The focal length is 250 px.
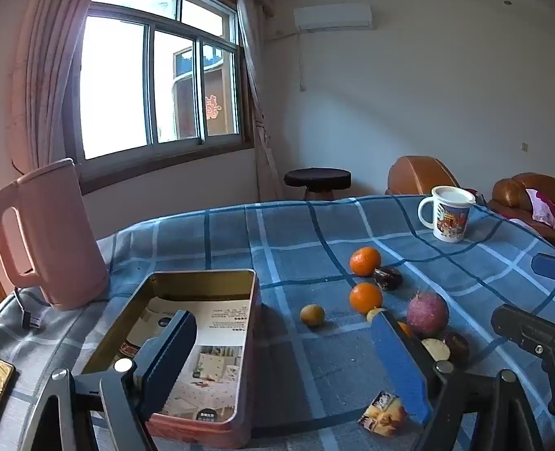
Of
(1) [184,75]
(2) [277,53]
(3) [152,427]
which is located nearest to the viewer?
(3) [152,427]

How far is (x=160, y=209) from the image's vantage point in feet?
4.616

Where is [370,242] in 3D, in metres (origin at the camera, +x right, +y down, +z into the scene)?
(0.176, 0.031, 0.453)

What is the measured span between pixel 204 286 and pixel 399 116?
8.378 ft

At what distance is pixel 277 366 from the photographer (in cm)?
21.2

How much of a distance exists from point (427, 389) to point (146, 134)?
167.1 centimetres

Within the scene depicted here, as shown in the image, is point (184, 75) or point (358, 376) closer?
point (358, 376)

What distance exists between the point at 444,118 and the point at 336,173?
1337mm

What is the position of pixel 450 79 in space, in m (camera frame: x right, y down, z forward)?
(1.730, -1.534, 1.780)

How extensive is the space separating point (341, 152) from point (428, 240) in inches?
88.25

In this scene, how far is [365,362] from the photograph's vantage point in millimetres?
205

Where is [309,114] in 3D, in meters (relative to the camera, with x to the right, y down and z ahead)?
(0.335, -1.175, 2.476)

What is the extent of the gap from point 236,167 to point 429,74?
2169 millimetres

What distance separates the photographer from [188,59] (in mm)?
1566

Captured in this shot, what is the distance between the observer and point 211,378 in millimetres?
199

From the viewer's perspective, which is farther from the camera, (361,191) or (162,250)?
(361,191)

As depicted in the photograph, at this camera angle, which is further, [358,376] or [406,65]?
[406,65]

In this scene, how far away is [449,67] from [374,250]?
2698 millimetres

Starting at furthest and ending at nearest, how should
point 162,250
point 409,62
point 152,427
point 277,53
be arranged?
point 277,53 → point 409,62 → point 162,250 → point 152,427

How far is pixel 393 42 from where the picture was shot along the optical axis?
1863mm

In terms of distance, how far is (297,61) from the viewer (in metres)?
2.284

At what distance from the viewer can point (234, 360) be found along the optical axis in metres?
0.219

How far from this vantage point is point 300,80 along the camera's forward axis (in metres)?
2.363
